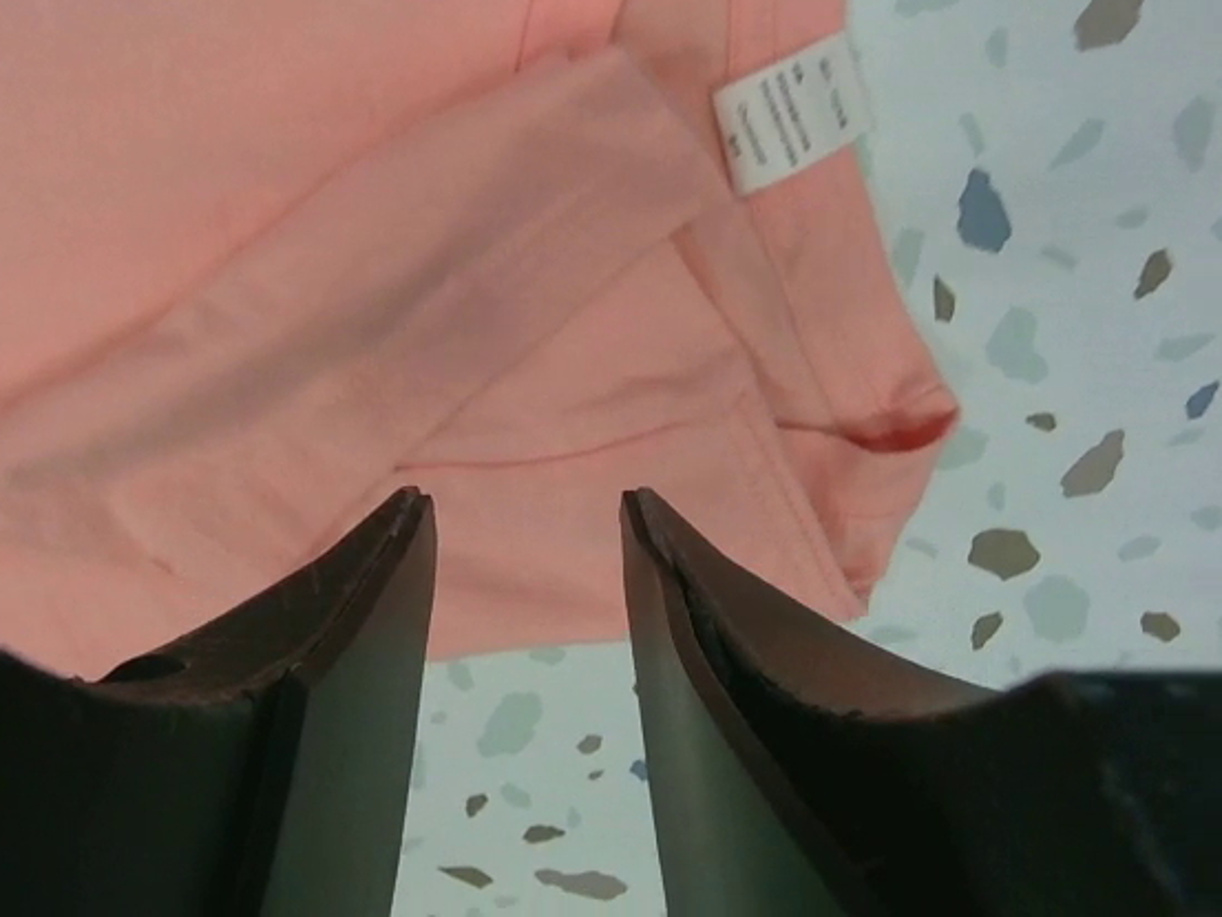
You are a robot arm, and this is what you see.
the white label at x=792, y=118 distance from viewpoint: 208 millimeters
the white label at x=792, y=118 width (real): 34 millimeters
